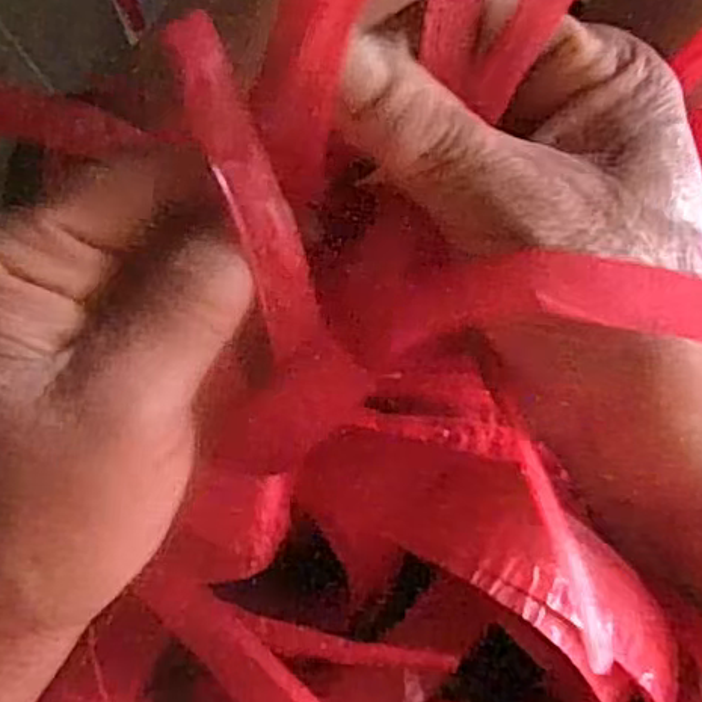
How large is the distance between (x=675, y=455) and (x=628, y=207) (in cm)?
5.8

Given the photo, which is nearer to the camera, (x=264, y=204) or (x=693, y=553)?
(x=264, y=204)

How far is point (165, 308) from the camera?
0.19m

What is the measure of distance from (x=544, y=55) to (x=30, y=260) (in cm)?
12.8

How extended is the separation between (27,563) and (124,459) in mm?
28

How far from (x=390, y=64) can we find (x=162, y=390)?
0.09 m

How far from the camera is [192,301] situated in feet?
0.62

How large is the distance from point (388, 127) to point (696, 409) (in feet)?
0.31

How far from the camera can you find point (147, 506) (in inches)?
7.48

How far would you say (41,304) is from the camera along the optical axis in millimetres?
192

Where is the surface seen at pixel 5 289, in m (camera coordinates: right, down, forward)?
(-0.077, -0.014, 0.187)

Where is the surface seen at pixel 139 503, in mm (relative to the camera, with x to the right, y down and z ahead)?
(-46, 32, 188)

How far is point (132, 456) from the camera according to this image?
7.21 inches

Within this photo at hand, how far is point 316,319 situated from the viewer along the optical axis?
20.6 centimetres

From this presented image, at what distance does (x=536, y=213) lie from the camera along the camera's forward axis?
18.8 cm

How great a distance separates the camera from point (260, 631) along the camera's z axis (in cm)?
24.3

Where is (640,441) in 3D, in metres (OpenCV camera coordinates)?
(0.066, 0.020, 0.209)

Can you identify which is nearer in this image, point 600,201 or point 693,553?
point 600,201

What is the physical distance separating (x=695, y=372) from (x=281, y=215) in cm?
9.7

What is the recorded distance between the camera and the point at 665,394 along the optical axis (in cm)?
20.0
